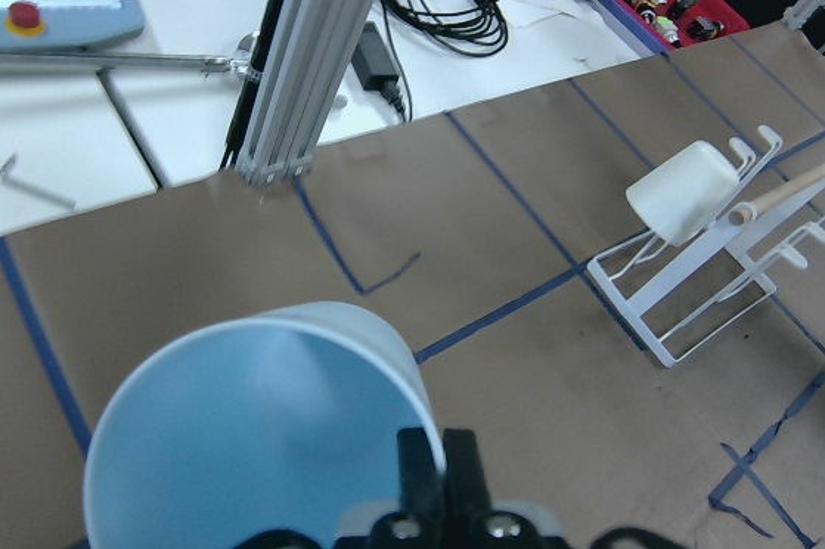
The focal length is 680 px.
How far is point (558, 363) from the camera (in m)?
0.646
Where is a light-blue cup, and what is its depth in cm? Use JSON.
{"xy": [257, 425], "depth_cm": 20.0}
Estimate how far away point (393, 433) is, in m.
0.200
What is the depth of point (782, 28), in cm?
148.2
